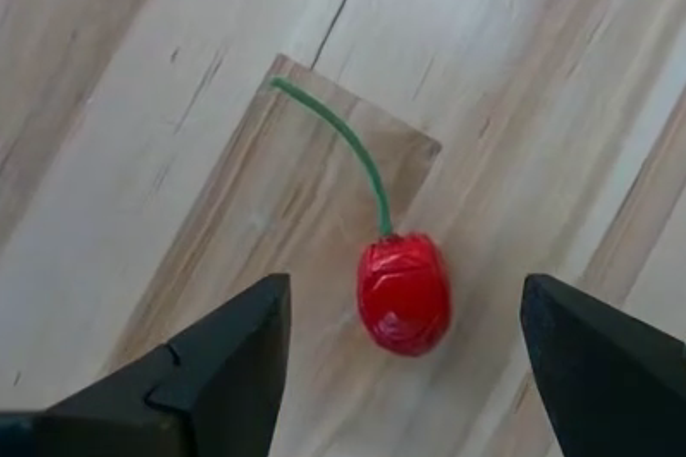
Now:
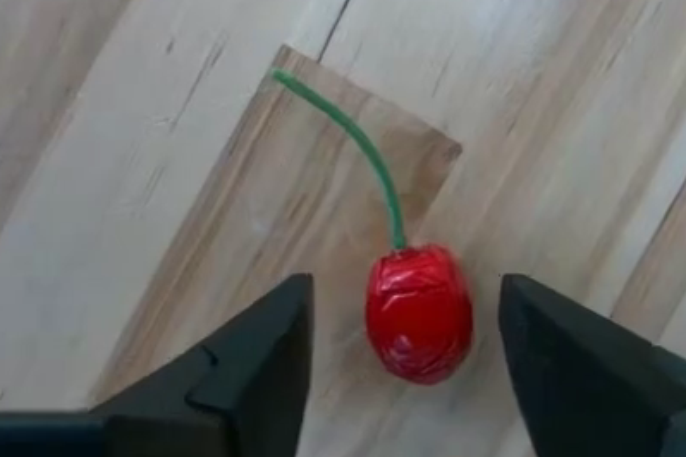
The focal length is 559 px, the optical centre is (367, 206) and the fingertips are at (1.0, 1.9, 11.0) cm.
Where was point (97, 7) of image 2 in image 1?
[106, 21]
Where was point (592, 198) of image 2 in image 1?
[557, 190]
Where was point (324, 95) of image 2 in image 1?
[317, 98]
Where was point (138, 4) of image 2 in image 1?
[144, 18]
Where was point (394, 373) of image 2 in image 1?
[383, 346]
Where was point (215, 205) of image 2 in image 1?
[218, 199]
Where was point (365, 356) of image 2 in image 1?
[356, 333]
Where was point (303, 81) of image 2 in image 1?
[298, 86]
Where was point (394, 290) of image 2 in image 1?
[382, 271]
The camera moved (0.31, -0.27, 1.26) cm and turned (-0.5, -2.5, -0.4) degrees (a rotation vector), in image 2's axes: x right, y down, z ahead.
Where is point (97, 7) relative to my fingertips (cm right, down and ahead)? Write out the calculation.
In image 1: (106, 21)
Lens distortion: small
Without the rotation = (106, 21) rotated by (0.5, 2.5, 0.4) degrees = (136, 17)
Shift in x = 136 - 97 = 39 px
Pixels from centre = 136 - 367 = -231 px
Depth = (focal length * move right - pixels from centre * move ahead) / shift = (559 * 0.31 - (-231) * 1.26) / 39 = (173.29 - (-291.06)) / 39 = 464.35 / 39 = 11.9 cm
Right of the camera = (x - centre x) * depth / focal length = (97 - 367) * 11.9 / 559 = -5.7 cm
Down from the camera = (y - centre y) * depth / focal length = (7 - 206) * 11.9 / 559 = -4.2 cm
Offset = (right, down, depth) - fingertips = (-5.7, -4.2, 11.9) - (1.0, 1.9, 11.0) = (-6.7, -6.1, 0.9) cm
Between the fingers? no
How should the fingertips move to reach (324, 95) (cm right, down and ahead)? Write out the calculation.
In image 1: (317, 98)
Lens distortion: small
Without the rotation = (317, 98) rotated by (0.5, 2.5, 0.4) degrees = (342, 93)
Shift in x = 342 - 324 = 18 px
Pixels from centre = 342 - 367 = -25 px
Depth = (focal length * move right - pixels from centre * move ahead) / shift = (559 * 0.31 - (-25) * 1.26) / 18 = (173.29 - (-31.5)) / 18 = 204.79 / 18 = 11.4 cm
Right of the camera = (x - centre x) * depth / focal length = (324 - 367) * 11.4 / 559 = -0.9 cm
Down from the camera = (y - centre y) * depth / focal length = (95 - 206) * 11.4 / 559 = -2.3 cm
Offset = (right, down, depth) - fingertips = (-0.9, -2.3, 11.4) - (1.0, 1.9, 11.0) = (-1.9, -4.2, 0.4) cm
Between the fingers? no
